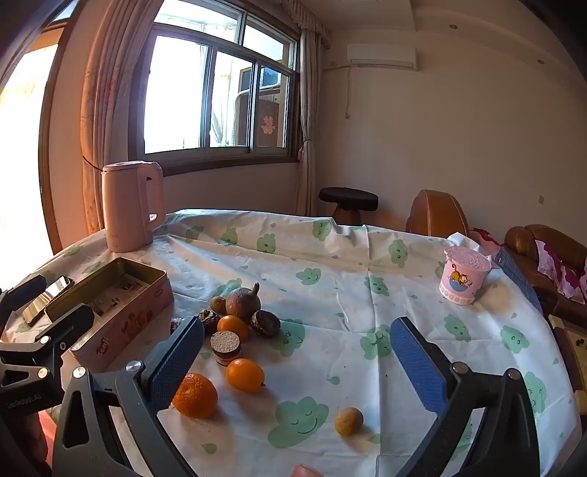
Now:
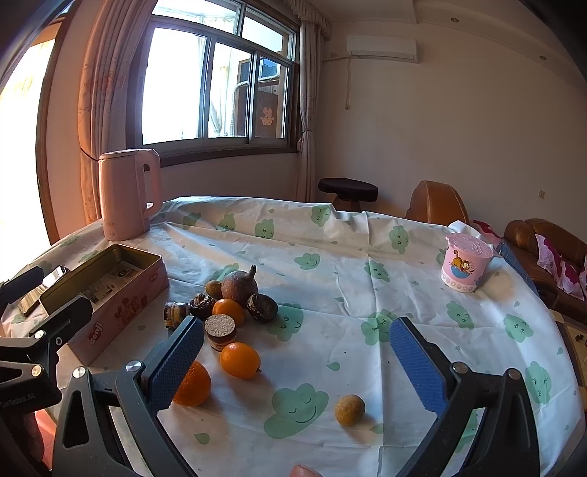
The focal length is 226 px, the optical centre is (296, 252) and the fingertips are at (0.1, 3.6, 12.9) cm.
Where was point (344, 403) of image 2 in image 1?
[342, 416]
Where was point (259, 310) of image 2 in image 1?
[263, 327]
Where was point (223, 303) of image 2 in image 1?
[228, 320]
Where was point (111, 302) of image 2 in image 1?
[118, 317]
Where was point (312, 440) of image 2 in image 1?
[312, 450]
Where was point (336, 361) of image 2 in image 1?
[336, 375]
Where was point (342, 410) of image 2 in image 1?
[341, 422]
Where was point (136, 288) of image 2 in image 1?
[142, 303]
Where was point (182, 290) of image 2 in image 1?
[186, 305]
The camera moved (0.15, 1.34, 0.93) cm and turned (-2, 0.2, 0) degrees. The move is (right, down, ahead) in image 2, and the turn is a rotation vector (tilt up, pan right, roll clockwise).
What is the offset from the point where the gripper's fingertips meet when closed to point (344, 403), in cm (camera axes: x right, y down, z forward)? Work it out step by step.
Same point in image 1: (342, 416)
Lens distortion: too large to triangulate
Estimated depth ~ 15.4 cm
Right of the camera ~ 4.0 cm
Down from the camera ~ 12.6 cm
From the fingertips = (right, down, depth) - fingertips = (4.0, 12.6, 15.4) - (0.1, 3.6, 12.9) = (3.9, 9.0, 2.5) cm
If I closed now, would that point be between the fingertips? no
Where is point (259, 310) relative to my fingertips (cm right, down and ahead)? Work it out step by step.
Same point in image 1: (263, 327)
Lens distortion: small
With the camera's turn undone = (263, 327) rotated by (2, -0.2, 0) degrees = (263, 318)
Shift in y = 318 - 310 = 8 px, too small to triangulate
Estimated depth ~ 24.9 cm
Right of the camera ~ -4.1 cm
Down from the camera ~ 6.6 cm
From the fingertips = (right, down, depth) - fingertips = (-4.1, 6.6, 24.9) - (0.1, 3.6, 12.9) = (-4.2, 3.0, 12.0) cm
If I closed now, would that point be between the fingertips? no
